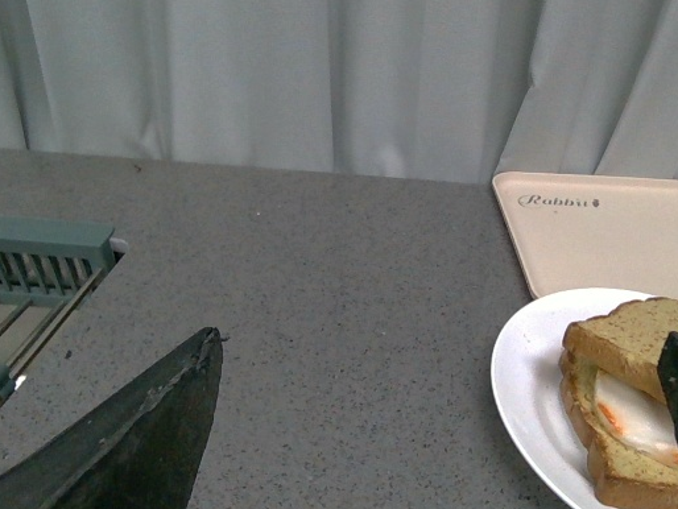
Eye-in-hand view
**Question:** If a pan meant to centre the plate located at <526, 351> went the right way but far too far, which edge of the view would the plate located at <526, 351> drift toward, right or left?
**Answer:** left

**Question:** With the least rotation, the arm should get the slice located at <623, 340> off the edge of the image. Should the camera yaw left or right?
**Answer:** left

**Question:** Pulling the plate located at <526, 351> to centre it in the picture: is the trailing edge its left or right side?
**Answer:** right

